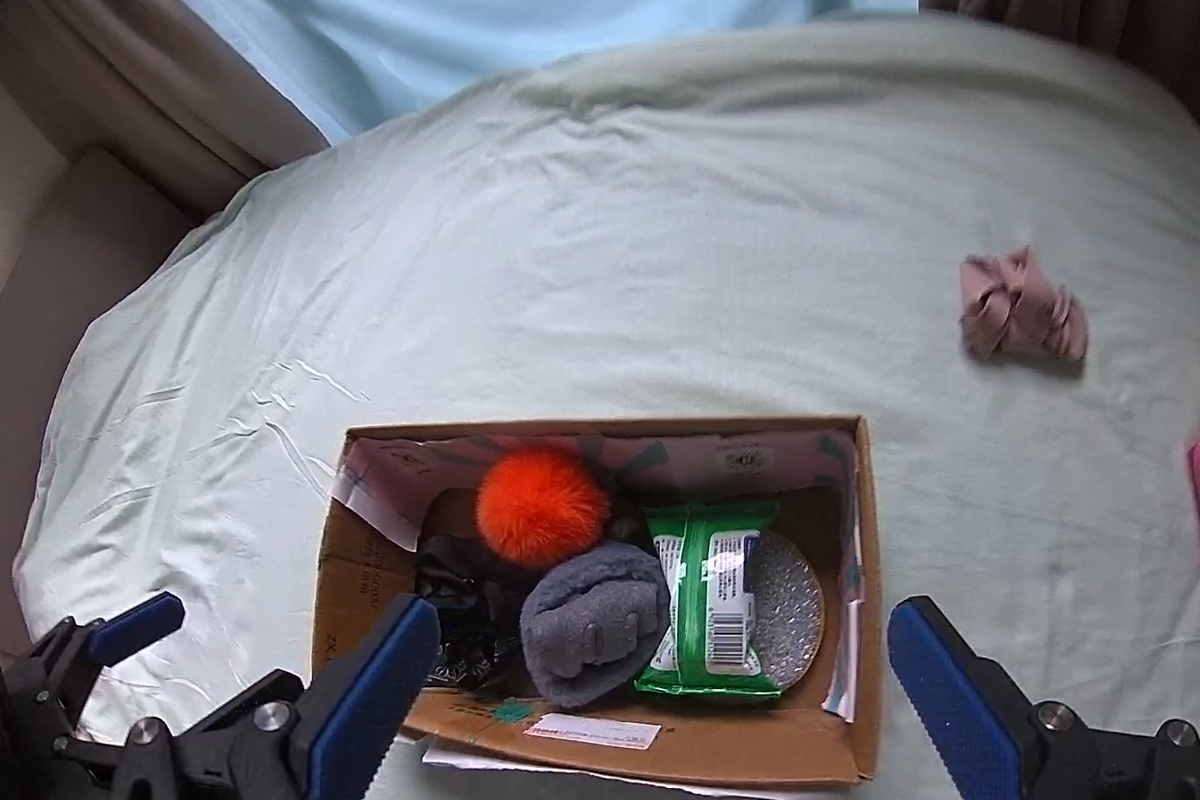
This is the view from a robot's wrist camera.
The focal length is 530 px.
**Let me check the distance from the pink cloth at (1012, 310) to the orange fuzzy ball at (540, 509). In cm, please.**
about 32.7 cm

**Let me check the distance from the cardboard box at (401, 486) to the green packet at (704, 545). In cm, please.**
about 21.8 cm

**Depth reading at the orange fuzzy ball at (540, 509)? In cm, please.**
about 27.2 cm

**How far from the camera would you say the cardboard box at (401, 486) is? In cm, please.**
about 34.5 cm

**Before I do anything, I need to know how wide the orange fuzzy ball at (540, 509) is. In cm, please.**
about 6.8 cm

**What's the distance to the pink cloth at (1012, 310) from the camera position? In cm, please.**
about 29.3 cm

